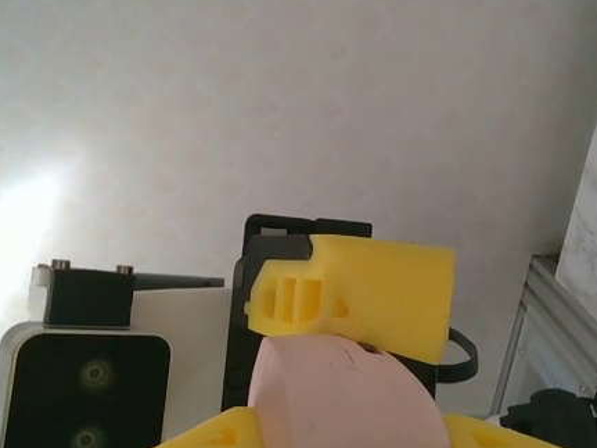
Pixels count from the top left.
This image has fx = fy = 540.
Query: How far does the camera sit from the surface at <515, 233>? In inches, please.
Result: 28.1 inches.
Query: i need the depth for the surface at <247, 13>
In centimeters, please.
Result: 59.0 centimeters.
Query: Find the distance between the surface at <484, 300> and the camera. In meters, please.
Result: 0.750 meters.
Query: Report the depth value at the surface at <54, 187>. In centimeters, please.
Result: 65.4 centimeters.
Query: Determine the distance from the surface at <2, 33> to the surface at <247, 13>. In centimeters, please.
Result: 25.2 centimeters.
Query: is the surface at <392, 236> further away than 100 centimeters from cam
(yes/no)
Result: No.
